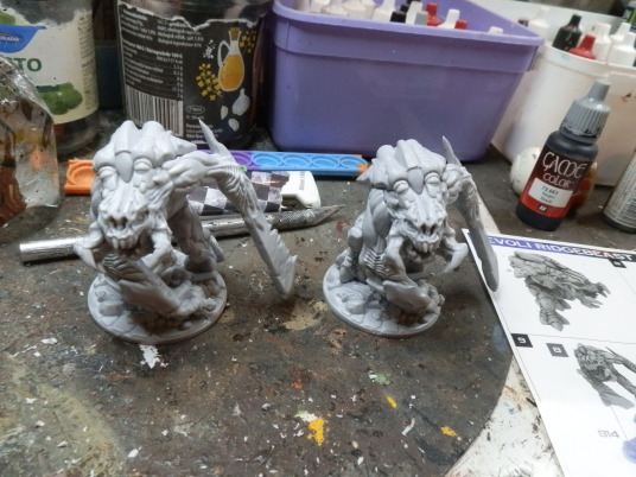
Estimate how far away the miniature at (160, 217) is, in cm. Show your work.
Opposite edges: (153, 120), (153, 345)
True span ≈ 7.4 cm
Span in the image = 345 - 120 = 225 px
Focal length ≈ 510 px
Depth = focal length × true span / span in the image = 510 × 7.4 / 225 = 16.8 cm
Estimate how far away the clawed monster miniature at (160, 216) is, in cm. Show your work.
Opposite edges: (153, 120), (153, 345)
True span ≈ 7.4 cm
Span in the image = 345 - 120 = 225 px
Depth = focal length × true span / span in the image = 510 × 7.4 / 225 = 16.8 cm
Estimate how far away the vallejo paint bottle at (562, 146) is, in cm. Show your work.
Opposite edges: (604, 80), (531, 226)
True span ≈ 8.3 cm
Span in the image = √((604 - 531)² + (226 - 80)²) = 163 px
Depth = focal length × true span / span in the image = 510 × 8.3 / 163 = 26.0 cm
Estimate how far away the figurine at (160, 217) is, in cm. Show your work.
Opposite edges: (153, 120), (153, 345)
True span ≈ 7.4 cm
Span in the image = 345 - 120 = 225 px
Depth = focal length × true span / span in the image = 510 × 7.4 / 225 = 16.8 cm
